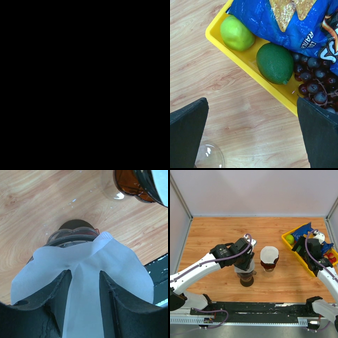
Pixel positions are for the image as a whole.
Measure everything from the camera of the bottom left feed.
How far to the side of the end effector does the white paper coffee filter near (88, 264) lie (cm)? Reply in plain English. 0.4 cm to the right, more or less.
